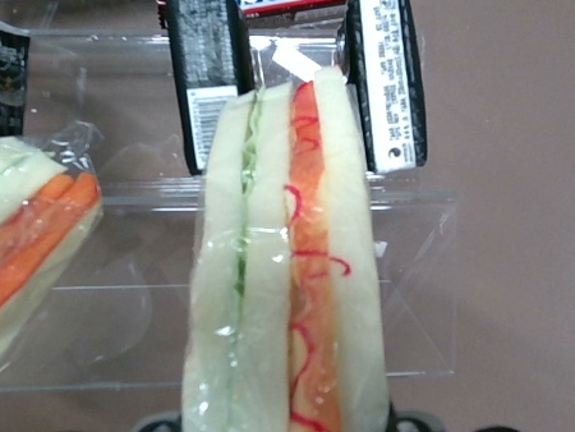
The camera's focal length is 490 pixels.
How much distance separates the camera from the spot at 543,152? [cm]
34.1 cm
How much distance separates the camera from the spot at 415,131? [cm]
20.1 cm
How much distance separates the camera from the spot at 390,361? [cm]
35.8 cm
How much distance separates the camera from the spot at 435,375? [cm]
35.9 cm
